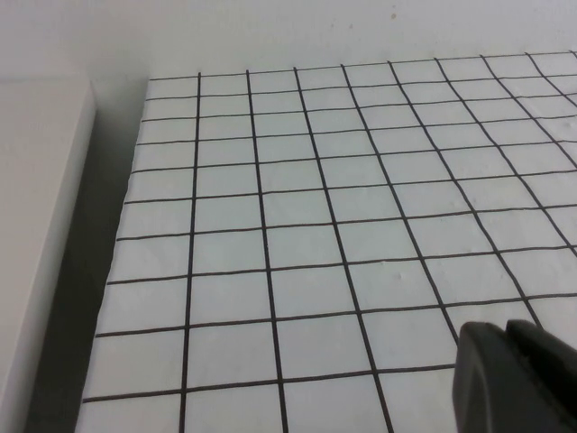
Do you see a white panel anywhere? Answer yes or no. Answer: Yes
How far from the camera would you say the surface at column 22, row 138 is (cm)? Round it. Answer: 49 centimetres
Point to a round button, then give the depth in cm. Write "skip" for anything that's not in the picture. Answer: skip
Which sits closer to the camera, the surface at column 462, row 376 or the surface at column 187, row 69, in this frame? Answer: The surface at column 462, row 376
